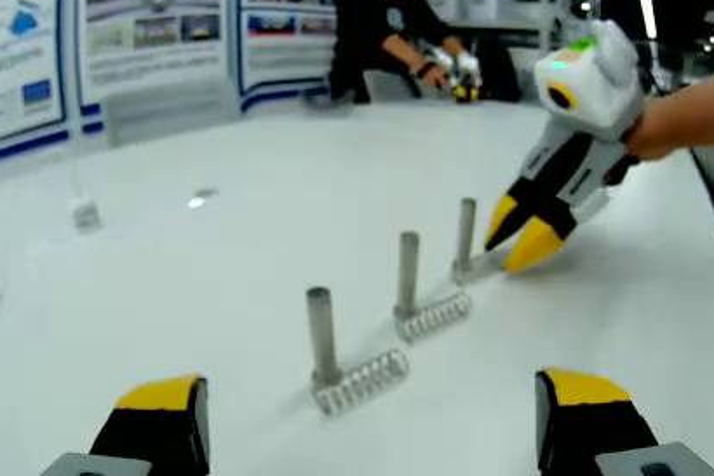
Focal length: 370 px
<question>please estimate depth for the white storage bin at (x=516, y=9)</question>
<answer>Depth: 220.7 cm.</answer>
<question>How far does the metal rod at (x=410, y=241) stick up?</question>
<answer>I'd say 5.8 cm.</answer>
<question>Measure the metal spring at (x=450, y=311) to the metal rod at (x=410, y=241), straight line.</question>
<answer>It comes to 5.9 cm.</answer>
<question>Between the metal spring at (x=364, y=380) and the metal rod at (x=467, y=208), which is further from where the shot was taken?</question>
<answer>The metal rod sits farther back.</answer>
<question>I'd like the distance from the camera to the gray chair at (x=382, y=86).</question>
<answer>147.9 cm or so.</answer>
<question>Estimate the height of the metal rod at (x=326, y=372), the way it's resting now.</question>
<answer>I'd say 5.9 cm.</answer>
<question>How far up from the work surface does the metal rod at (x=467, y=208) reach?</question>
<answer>It's 5.5 cm tall.</answer>
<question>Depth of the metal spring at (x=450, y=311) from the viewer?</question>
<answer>About 23.4 cm from the camera.</answer>
